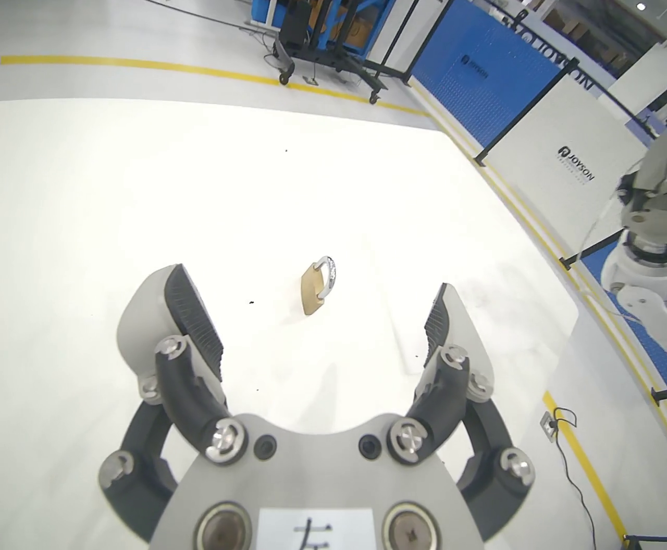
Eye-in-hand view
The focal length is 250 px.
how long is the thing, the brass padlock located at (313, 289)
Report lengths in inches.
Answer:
2.2in
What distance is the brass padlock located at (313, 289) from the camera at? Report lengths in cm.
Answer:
24.1cm
